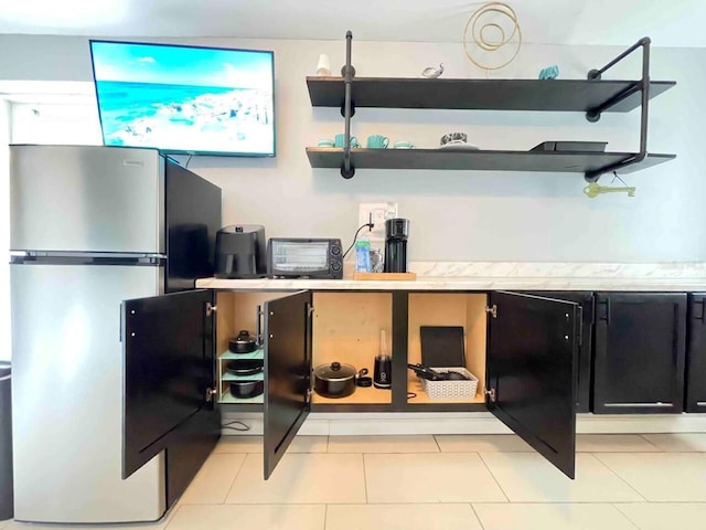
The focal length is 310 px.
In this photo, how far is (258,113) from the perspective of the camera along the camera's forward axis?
5.94 ft

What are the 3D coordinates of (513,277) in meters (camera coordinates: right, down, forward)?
(0.96, 0.08, 1.88)

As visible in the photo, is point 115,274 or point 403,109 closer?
point 115,274

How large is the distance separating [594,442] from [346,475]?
1466 millimetres

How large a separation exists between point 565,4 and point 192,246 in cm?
227

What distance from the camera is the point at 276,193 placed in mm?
1936

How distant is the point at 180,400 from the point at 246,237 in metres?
0.79

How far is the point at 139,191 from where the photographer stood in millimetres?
1195

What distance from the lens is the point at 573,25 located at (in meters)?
1.79

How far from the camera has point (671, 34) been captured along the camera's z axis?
187 cm

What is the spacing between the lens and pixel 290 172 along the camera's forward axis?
6.34 ft

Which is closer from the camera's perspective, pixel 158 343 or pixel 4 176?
pixel 158 343

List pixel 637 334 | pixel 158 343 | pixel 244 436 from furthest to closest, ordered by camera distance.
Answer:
pixel 244 436 → pixel 637 334 → pixel 158 343

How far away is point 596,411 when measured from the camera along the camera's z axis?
1.51 metres

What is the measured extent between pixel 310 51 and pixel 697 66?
2434 mm

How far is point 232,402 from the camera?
5.10 ft

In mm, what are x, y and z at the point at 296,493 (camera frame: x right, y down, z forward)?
(-250, 1004, 1385)

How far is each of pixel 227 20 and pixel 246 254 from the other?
52.8 inches

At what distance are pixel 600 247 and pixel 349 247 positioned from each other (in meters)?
1.57

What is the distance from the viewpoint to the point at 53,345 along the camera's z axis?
118 cm

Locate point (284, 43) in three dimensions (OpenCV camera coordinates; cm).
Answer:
(-42, -135, 192)

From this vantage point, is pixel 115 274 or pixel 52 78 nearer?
pixel 115 274

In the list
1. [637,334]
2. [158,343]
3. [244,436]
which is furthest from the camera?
[244,436]
